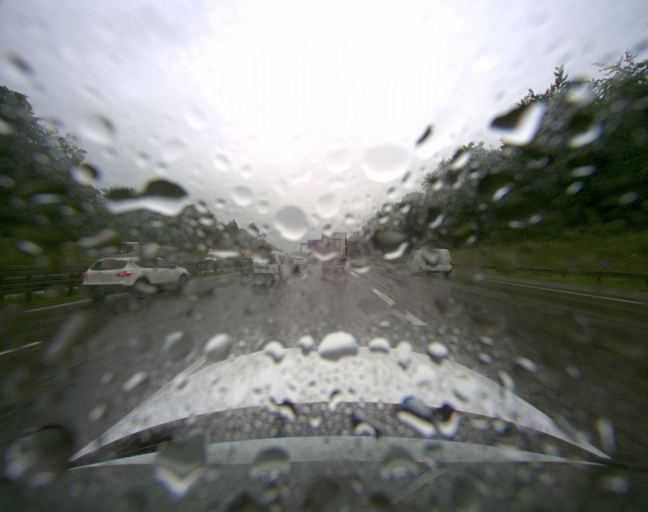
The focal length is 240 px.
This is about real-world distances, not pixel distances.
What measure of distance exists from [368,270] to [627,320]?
19417 mm

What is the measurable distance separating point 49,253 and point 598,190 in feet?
206

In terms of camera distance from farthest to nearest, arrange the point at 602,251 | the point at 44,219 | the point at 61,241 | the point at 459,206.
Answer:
the point at 61,241
the point at 44,219
the point at 459,206
the point at 602,251

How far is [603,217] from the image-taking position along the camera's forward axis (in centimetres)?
1831

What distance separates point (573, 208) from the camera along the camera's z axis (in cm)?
2004

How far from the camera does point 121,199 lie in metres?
66.3

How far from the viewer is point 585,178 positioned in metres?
18.8

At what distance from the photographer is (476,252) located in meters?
28.2

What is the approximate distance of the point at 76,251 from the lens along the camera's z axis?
39.3 meters

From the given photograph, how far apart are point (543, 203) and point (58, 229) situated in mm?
74904

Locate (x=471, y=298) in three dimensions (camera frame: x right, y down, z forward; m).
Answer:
(4.88, 1.47, 8.27)

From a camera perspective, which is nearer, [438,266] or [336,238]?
[438,266]

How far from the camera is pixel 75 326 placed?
8042mm

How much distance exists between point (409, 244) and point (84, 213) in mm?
76667

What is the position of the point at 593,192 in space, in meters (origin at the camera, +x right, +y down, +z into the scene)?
(22.80, -5.24, 20.87)

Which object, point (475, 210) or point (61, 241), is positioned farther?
point (61, 241)

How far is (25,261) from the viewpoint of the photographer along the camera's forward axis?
3034cm

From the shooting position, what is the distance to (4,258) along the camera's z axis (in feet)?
94.2

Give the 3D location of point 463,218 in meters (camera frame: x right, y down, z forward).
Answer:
(21.31, -5.60, 38.27)

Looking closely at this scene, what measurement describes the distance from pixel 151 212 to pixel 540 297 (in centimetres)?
8471

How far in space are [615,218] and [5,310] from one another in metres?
34.8

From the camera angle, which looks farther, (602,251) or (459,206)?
(459,206)

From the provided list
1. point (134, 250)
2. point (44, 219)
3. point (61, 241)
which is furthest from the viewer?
point (61, 241)
